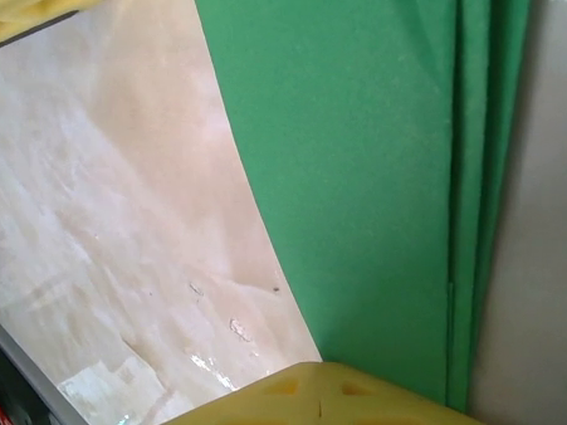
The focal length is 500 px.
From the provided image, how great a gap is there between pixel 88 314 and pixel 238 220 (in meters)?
0.113

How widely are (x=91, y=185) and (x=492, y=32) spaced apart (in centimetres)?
12.1

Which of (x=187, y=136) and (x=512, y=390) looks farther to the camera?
(x=187, y=136)

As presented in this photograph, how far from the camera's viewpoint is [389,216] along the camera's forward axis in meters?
0.069

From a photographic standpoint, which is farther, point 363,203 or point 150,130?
point 150,130

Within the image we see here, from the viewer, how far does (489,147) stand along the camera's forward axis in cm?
5.6

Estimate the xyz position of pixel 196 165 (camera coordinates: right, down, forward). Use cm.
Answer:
(-1.7, -1.0, 10.2)

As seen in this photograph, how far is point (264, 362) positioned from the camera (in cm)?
10.9

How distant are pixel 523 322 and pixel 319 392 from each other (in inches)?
1.30

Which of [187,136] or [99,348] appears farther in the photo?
[99,348]

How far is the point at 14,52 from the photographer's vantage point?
5.98 inches

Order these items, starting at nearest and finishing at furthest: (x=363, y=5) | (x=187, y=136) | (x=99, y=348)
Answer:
(x=363, y=5) → (x=187, y=136) → (x=99, y=348)

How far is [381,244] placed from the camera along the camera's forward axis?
0.235 feet

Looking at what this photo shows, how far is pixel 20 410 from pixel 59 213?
20.8cm

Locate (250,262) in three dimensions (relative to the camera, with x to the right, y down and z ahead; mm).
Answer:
(-6, 10, 100)

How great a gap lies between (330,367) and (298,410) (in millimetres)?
16

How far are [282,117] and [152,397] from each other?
125 mm

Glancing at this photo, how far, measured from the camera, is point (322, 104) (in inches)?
2.77

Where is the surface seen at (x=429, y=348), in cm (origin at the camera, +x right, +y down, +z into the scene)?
(2.2, 2.0, 7.2)

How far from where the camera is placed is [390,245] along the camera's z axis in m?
0.070

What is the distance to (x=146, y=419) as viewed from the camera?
0.179 m

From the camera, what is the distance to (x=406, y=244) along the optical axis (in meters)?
0.068

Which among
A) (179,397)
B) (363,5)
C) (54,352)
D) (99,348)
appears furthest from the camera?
(54,352)
